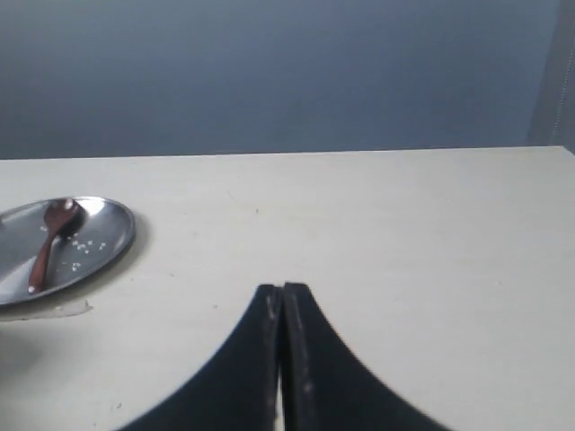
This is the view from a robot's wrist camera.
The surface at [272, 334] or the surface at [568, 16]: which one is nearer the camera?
the surface at [272, 334]
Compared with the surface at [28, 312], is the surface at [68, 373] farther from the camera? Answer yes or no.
no
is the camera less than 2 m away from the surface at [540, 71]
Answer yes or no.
yes
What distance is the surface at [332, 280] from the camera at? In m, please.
0.415 m
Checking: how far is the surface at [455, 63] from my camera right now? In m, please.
0.834 m
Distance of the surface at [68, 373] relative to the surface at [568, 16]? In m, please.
0.922 m
